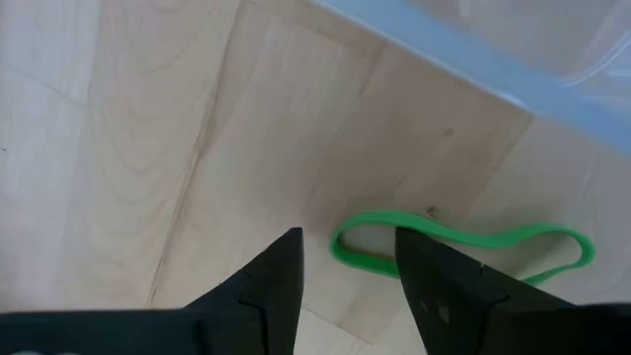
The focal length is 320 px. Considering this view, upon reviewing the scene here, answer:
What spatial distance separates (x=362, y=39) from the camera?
0.09 meters

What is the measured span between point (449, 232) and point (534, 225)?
0.03 meters

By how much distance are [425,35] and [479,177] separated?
0.04 metres

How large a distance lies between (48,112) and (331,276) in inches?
5.12

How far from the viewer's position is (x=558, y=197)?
0.314 ft

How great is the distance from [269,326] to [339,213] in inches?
2.21

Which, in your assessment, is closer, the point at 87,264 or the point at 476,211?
the point at 476,211

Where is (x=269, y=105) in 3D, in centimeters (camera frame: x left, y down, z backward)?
(1.6, -2.6, -10.7)

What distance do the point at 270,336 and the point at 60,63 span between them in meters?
0.13

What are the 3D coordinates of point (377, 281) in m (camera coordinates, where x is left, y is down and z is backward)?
(-0.022, 0.037, -0.118)

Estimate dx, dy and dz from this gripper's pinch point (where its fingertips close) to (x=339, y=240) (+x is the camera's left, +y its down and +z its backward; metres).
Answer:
(0.002, 0.002, -0.006)

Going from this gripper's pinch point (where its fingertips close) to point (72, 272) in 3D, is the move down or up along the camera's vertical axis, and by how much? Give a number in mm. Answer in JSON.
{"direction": "down", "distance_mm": 25}

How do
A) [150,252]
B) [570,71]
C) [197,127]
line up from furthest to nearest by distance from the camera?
[150,252] → [197,127] → [570,71]

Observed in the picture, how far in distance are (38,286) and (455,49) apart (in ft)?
0.70

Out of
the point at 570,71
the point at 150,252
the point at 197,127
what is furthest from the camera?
the point at 150,252

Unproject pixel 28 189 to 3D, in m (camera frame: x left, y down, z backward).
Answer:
(0.130, 0.004, -0.142)

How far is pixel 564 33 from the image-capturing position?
0.08m

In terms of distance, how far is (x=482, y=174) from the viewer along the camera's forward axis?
9.8 cm

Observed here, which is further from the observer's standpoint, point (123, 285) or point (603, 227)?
point (123, 285)

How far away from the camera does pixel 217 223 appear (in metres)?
0.12

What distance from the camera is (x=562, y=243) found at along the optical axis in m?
0.10

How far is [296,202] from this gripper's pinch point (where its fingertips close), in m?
0.02

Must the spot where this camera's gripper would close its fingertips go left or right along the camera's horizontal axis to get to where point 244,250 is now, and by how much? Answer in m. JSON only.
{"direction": "left", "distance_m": 0.039}

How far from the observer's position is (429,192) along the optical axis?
10.4 centimetres

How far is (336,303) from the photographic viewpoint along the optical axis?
0.407 feet

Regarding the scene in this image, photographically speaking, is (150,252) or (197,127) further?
(150,252)

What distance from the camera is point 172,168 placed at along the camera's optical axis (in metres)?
0.12
